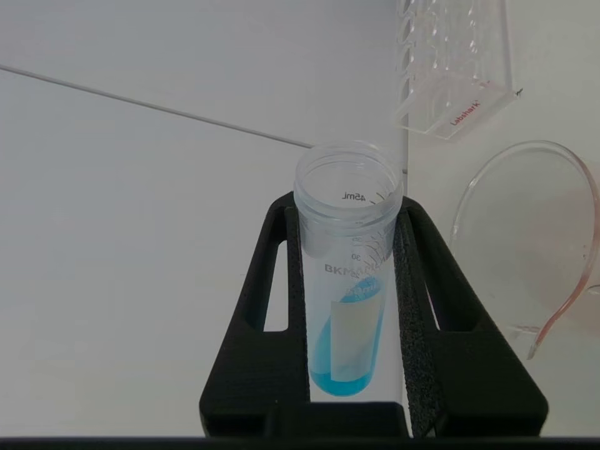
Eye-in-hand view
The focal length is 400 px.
[request] camera to the blue-pigment tube seen at (x=346, y=282) distance pls
A) 6.8 cm
B) 12.5 cm
[reply] B) 12.5 cm
[request] Of the two, the surface at (x=271, y=24) and the surface at (x=0, y=321), which one is farther back?
A) the surface at (x=271, y=24)
B) the surface at (x=0, y=321)
[reply] A) the surface at (x=271, y=24)
[request] What distance is the surface at (x=552, y=216) from the camera at?
A) 14.4 cm
B) 24.6 cm
[reply] B) 24.6 cm
[request] How far does the surface at (x=214, y=296) lie from the point of view of this shot?
A) 83.6 cm
B) 181.7 cm
C) 38.5 cm
[reply] C) 38.5 cm
[request] What's the 3D distance the surface at (x=214, y=296) to the blue-pigment tube seen at (x=346, y=282)?
A) 28.1 cm
B) 94.9 cm
C) 63.3 cm
D) 42.2 cm
[reply] A) 28.1 cm
